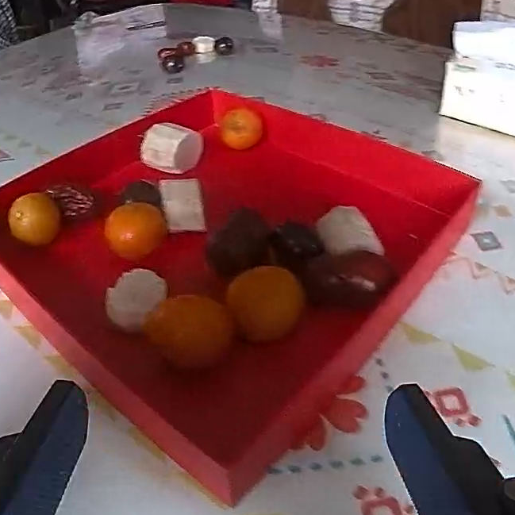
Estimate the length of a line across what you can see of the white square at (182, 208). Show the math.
Actual span ≈ 3.0 cm
Opposite edges: (178, 180), (186, 231)
Span in the image = √((186 − 178)² + (231 − 180)²) = 52 px
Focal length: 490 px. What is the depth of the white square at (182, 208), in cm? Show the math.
Distance from the camera = focal length × actual span ÷ span in the image = 490 × 3.0 ÷ 52 = 28.3 cm
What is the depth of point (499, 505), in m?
0.067
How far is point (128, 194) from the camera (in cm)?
29.0
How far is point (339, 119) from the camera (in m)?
0.424
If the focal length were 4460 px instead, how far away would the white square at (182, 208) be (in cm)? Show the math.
Distance from the camera = focal length × actual span ÷ span in the image = 4460 × 3.0 ÷ 52 = 257.3 cm
